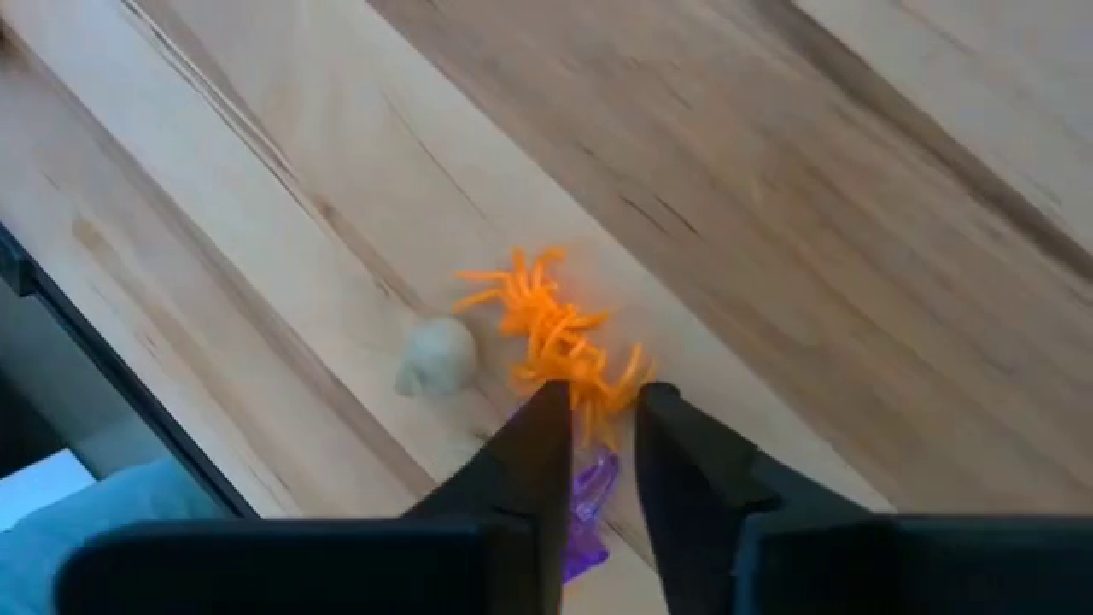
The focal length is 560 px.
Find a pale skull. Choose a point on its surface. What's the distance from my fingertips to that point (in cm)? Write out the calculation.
Where the fingertips would meet: pixel (611, 402), depth ≈ 10.9 cm
Pale skull: pixel (434, 356), depth ≈ 11.5 cm
Ahead = object depth - fingertip depth = 11.5 - 10.9 = 0.6 cm
Right of the fingertips ≈ -3.6 cm
Down from the fingertips ≈ -0.8 cm
Distance = sqrt(ahead^2 + right^2 + down^2) = sqrt(0.6^2 + (-3.6)^2 + (-0.8)^2) = 3.7 cm
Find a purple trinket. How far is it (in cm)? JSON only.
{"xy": [586, 509], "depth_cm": 12.0}
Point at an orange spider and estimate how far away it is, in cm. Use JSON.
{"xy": [602, 392], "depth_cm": 10.8}
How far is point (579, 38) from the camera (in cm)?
8.8
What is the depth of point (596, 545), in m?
0.12
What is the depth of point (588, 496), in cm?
11.9
